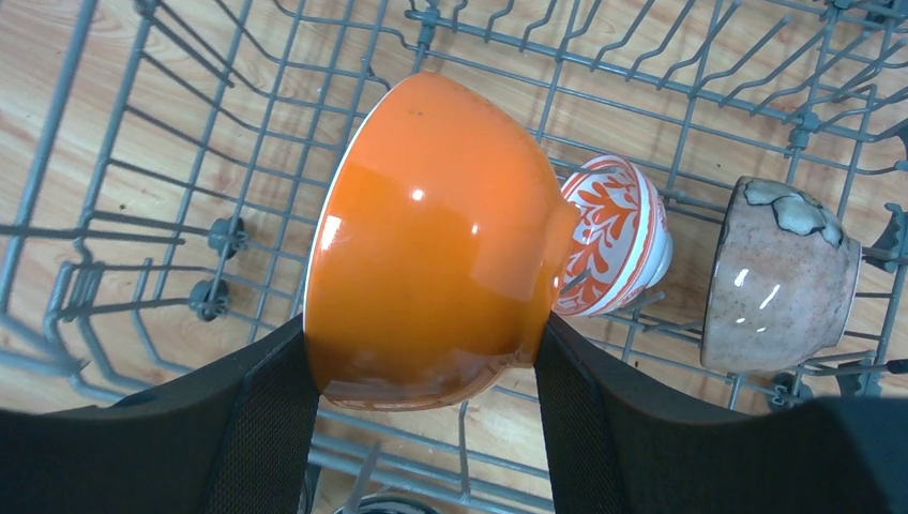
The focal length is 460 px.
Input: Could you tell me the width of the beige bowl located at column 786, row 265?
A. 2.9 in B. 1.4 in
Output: A.
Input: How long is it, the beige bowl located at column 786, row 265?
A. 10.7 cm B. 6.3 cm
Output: A.
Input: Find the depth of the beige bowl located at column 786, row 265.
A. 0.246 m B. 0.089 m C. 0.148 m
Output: A.
